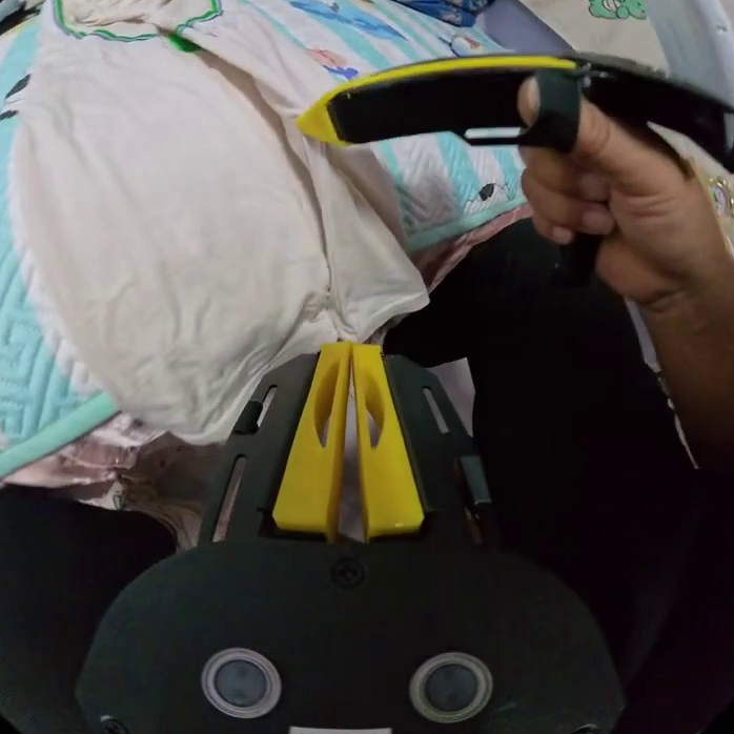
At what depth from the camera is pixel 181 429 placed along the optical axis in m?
0.224

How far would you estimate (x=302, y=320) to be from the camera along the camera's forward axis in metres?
0.255

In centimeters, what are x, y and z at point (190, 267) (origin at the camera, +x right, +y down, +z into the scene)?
(-12.4, -6.8, 17.8)

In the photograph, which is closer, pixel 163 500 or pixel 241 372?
pixel 241 372

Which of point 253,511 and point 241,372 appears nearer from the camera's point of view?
point 253,511

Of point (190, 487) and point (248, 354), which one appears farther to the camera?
point (190, 487)

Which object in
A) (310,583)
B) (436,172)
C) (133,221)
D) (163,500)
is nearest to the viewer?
(310,583)

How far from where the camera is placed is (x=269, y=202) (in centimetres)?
20.2

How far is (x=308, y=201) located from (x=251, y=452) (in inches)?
8.61

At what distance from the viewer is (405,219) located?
1.008 ft

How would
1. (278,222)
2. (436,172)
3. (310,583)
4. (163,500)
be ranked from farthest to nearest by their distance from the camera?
(163,500), (436,172), (278,222), (310,583)

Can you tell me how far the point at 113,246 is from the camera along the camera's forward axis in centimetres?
14.0

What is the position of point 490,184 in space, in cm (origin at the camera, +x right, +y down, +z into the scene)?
(20.5, -29.3, 40.2)

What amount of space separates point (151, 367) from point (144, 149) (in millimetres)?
161

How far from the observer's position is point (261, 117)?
0.609 feet

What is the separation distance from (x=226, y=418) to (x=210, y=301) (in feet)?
0.367

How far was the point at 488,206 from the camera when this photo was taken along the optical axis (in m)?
0.421

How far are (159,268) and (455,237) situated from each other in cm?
37.8

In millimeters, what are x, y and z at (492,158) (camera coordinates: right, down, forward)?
(218, -350, 400)

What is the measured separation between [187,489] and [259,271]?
67.3 cm

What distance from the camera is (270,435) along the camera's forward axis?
0.082 meters

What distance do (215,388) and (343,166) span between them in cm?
22.8

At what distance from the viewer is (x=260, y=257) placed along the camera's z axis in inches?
8.25
